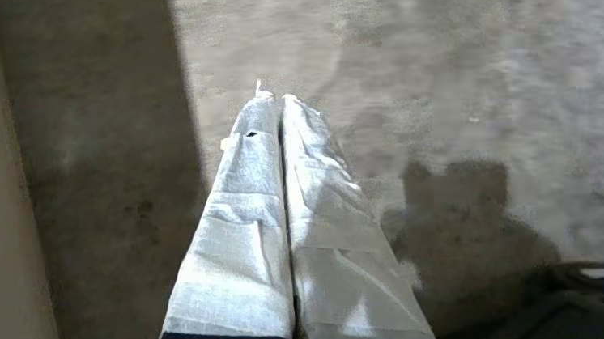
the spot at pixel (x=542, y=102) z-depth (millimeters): 575
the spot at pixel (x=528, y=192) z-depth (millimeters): 588
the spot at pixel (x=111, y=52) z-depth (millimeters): 526
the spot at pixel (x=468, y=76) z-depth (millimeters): 564
